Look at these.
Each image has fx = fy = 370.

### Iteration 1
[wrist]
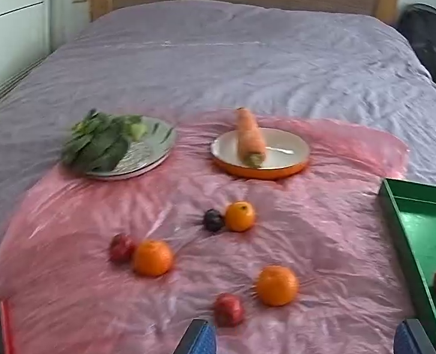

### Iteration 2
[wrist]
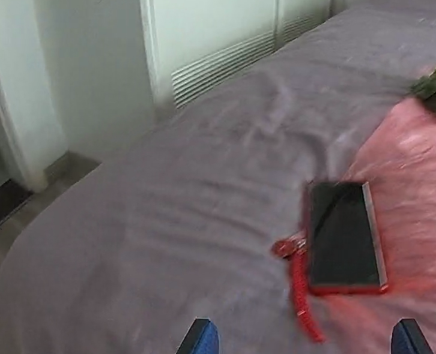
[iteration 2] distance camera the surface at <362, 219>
0.360 m.

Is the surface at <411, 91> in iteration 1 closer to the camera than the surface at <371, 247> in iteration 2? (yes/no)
No.

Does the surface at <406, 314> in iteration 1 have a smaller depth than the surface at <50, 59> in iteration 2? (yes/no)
Yes.

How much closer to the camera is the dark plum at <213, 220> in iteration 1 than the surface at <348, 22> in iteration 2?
0.552 m.

